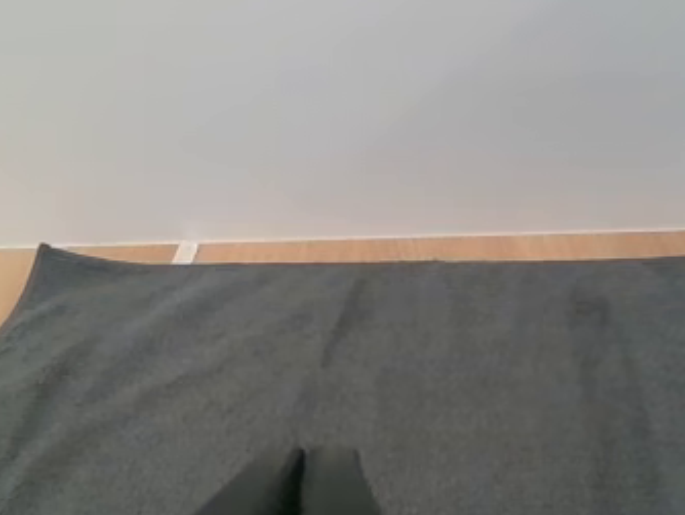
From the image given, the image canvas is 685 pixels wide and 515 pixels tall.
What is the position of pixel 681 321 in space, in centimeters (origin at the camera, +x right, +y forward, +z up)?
(16.9, 38.7, -3.2)

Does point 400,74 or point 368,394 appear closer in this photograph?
point 368,394

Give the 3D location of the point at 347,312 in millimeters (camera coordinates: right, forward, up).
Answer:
(3, 421, -29)

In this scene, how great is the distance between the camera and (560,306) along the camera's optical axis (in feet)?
1.33

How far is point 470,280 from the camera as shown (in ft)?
1.44

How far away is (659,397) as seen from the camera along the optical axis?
339 mm

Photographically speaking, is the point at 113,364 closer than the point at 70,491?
No

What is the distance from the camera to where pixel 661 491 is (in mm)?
292

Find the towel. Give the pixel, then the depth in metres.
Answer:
(587, 452), 0.313 metres

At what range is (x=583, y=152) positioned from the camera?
18.20 inches

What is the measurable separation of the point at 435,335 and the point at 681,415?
121mm

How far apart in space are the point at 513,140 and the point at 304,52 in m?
0.13

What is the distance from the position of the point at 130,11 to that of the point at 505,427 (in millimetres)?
296

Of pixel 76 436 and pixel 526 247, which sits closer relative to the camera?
pixel 76 436

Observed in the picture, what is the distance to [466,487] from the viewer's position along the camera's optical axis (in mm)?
302

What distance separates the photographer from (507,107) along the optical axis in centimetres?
45.2

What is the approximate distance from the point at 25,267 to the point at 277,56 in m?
0.20

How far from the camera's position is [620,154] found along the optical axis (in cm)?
46.0
